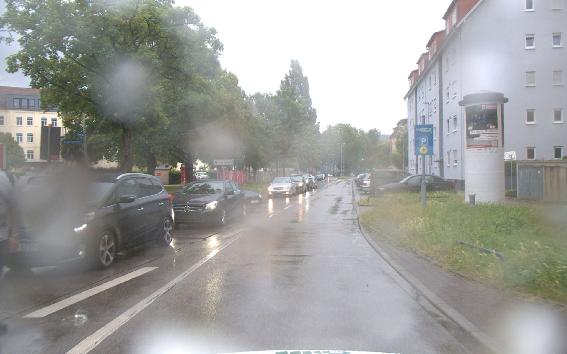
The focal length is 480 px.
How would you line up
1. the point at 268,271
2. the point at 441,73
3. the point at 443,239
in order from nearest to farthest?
the point at 268,271
the point at 443,239
the point at 441,73

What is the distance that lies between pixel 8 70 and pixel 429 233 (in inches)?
587

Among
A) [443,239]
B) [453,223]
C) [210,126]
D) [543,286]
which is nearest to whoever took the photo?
[543,286]

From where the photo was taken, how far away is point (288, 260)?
8889 millimetres

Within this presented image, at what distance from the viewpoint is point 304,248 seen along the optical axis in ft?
34.1

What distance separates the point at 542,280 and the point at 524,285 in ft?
0.88

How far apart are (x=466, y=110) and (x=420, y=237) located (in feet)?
28.7

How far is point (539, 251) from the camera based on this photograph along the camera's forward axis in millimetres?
6562

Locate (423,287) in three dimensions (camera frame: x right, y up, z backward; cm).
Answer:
(189, -151, -666)

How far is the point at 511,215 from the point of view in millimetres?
11449

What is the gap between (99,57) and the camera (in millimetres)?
17875

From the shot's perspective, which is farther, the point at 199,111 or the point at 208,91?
the point at 208,91

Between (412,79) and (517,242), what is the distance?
206 feet

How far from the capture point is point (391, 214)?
48.3 feet

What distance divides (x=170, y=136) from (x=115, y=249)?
2330 centimetres

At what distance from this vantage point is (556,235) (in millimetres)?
9522

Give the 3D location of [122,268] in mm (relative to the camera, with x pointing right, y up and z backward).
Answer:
(-2887, -1575, -8328)

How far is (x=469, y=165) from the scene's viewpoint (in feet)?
57.7

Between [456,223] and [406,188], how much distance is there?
15.9 metres

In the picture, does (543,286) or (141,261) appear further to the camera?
(141,261)

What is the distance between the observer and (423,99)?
57934 mm

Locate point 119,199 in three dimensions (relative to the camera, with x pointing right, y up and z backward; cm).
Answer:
(-312, -45, -881)

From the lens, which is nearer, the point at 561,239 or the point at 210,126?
the point at 561,239
